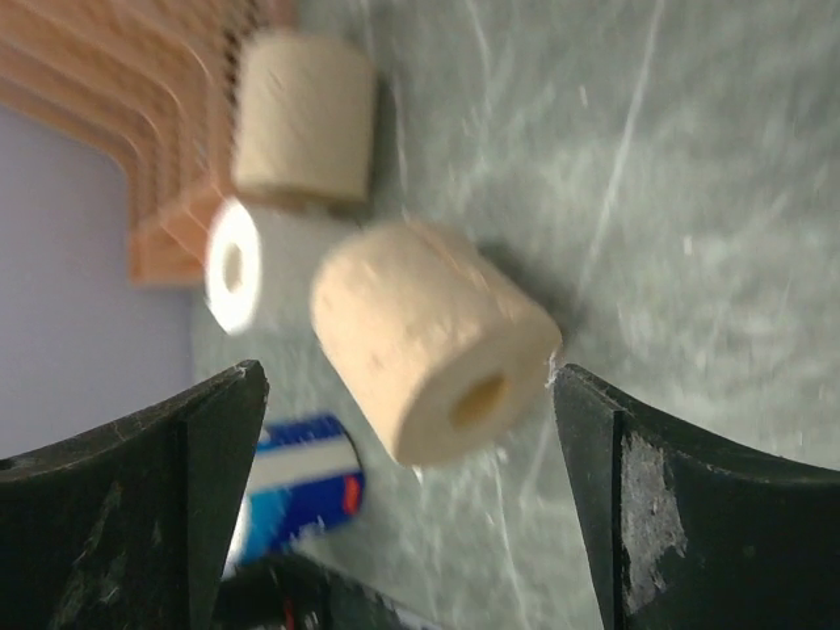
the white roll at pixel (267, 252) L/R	Left
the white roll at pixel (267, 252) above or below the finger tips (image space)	Above
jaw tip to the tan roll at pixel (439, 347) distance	9 centimeters
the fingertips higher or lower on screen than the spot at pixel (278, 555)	Higher
